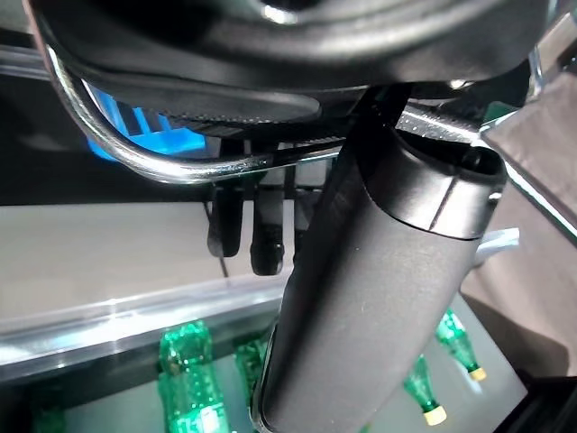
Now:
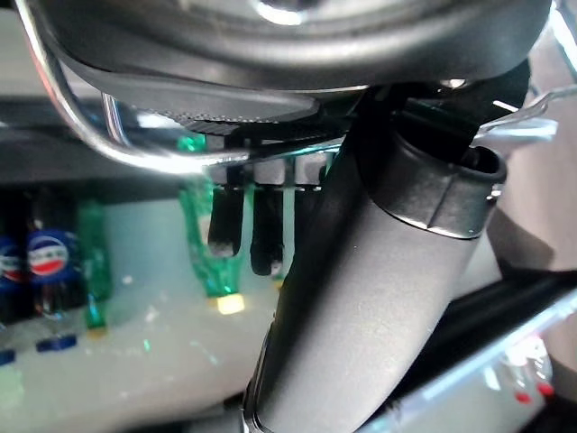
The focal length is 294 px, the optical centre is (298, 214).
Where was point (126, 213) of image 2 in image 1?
[103, 414]
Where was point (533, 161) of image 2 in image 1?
[526, 268]
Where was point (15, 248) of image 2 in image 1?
out of view
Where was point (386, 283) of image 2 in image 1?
moved
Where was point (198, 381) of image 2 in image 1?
out of view
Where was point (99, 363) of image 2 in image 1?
out of view
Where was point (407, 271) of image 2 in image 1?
moved
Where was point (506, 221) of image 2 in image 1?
[524, 335]
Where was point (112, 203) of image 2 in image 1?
[87, 403]
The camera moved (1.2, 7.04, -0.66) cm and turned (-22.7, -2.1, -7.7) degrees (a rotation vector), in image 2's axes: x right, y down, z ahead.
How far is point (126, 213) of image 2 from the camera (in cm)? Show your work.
Same point in image 1: (103, 414)
Lens distortion: small
Corrected for the turn = (103, 414) rotated by (22.7, 2.1, 7.7) degrees = (130, 251)
Shift in y = 251 − 213 = 38 px
Pixels from centre = 251 − 214 = 37 px
Depth = (focal length × move down − pixels from centre × move ahead) ÷ shift = (294 × 7.04 − 37 × (-0.66)) ÷ 38 = (2069.76 − (-24.42)) ÷ 38 = 2094.18 ÷ 38 = 55.1 cm
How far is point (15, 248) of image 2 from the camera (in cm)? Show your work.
Same point in image 1: out of view, so can't triangulate
Depth ≈ 40.7 cm
